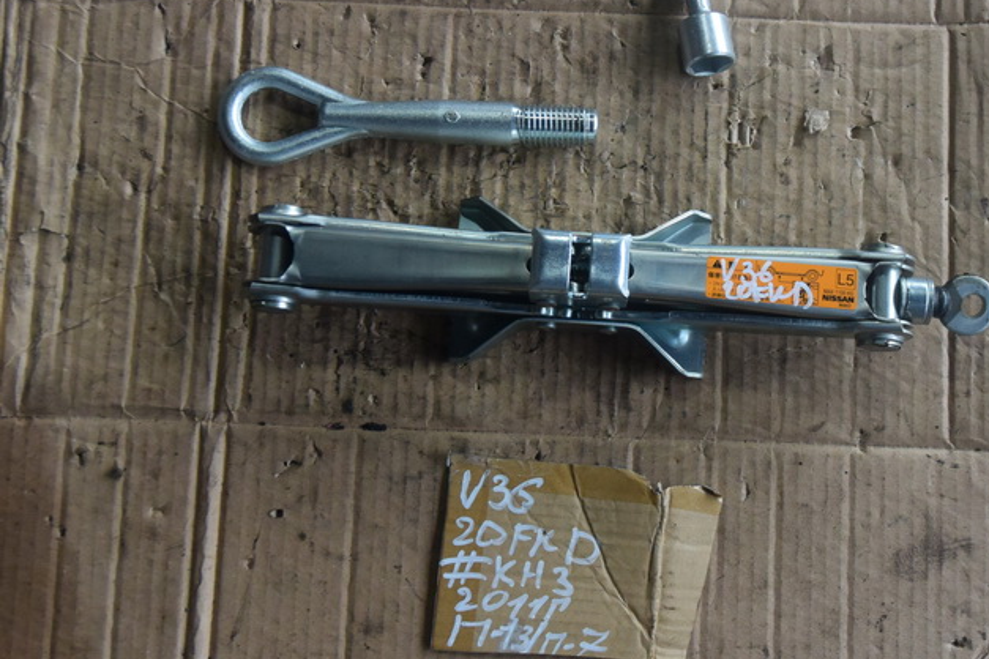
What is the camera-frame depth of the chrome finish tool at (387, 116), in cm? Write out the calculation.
Opposite edges: (218, 116), (597, 116)
Physical span across the view: about 20.9 cm
Span in pixels = 597 - 218 = 379 px
Focal length: about 1720 px
Distance from the camera = focal length * physical span / span in pixels = 1720 * 20.9 / 379 = 94.8 cm
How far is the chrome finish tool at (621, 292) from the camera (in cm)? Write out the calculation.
Opposite edges: (258, 269), (988, 311)
Physical span across the view: about 39.1 cm
Span in pixels = sqrt((988 - 258)^2 + (311 - 269)^2) = 731 px
Distance from the camera = focal length * physical span / span in pixels = 1720 * 39.1 / 731 = 92.0 cm
